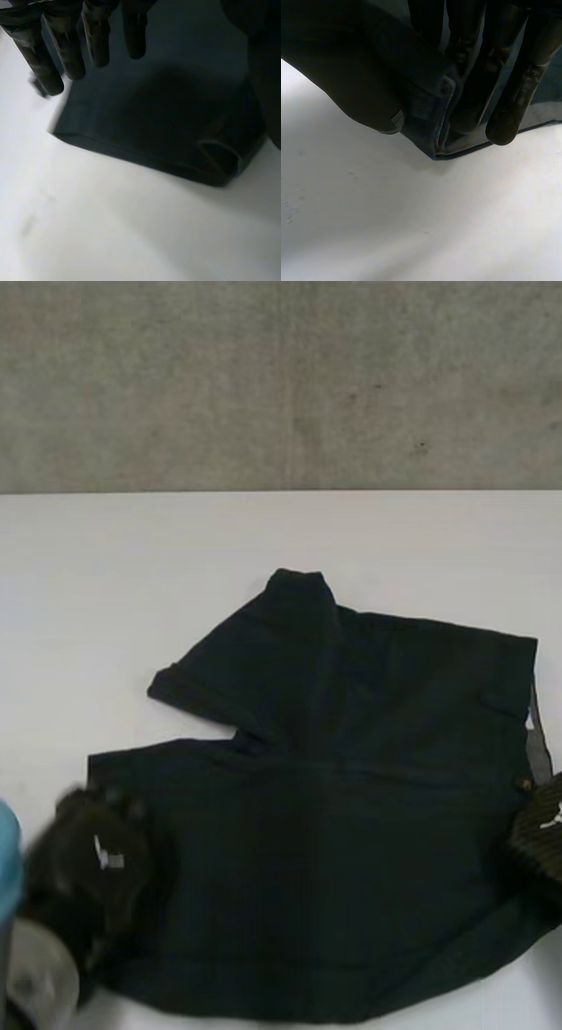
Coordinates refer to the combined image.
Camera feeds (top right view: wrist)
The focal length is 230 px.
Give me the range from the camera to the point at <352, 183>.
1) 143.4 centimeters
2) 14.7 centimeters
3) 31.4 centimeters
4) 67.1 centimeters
2) 14.7 centimeters
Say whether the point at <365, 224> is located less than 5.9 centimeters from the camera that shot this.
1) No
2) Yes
1) No
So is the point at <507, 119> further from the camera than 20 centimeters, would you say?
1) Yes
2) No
2) No
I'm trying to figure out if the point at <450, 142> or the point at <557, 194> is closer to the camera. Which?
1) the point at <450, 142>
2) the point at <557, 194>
1) the point at <450, 142>
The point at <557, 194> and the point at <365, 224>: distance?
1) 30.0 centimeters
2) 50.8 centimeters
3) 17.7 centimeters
3) 17.7 centimeters
